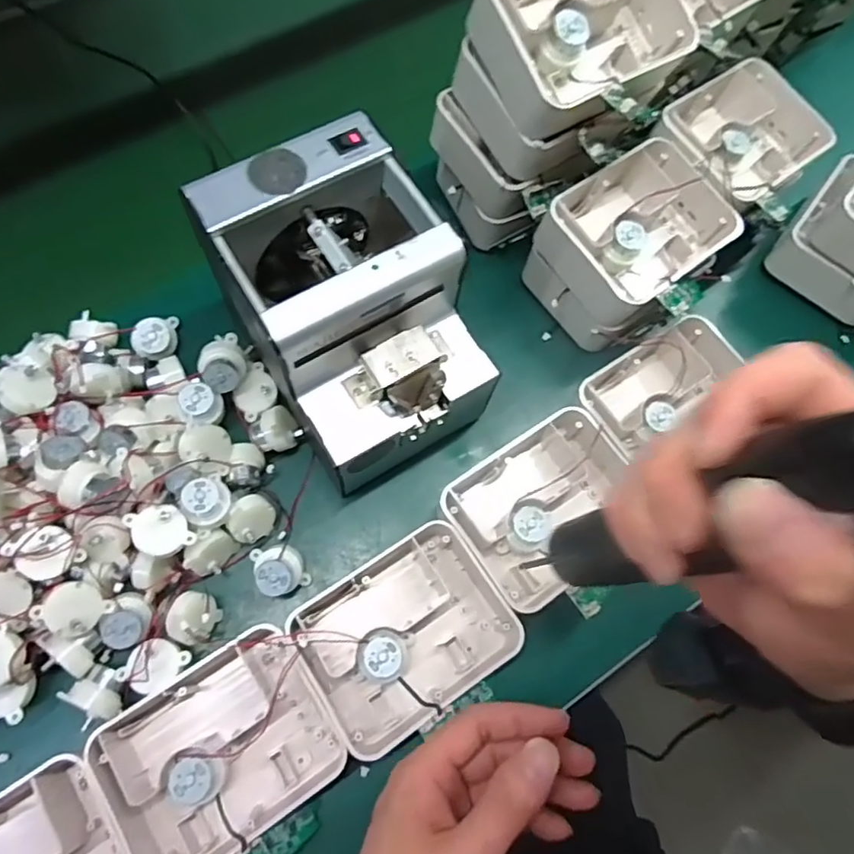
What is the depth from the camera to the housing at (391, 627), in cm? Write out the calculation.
Opposite edges: (325, 696), (495, 584)
Physical size across the view ≈ 13.4 cm
Size in pixels = sqrt((495 - 325)^2 + (696 - 584)^2) = 204 px
Focal length ≈ 580 px
Distance from the camera = focal length * physical size / size in pixels = 580 * 13.4 / 204 = 38.1 cm
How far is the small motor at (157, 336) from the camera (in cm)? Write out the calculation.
Opposite edges: (128, 338), (178, 338)
Physical size across the view ≈ 3.8 cm
Size in pixels = 178 - 128 = 50 px
Distance from the camera = focal length * physical size / size in pixels = 580 * 3.8 / 50 = 44.1 cm
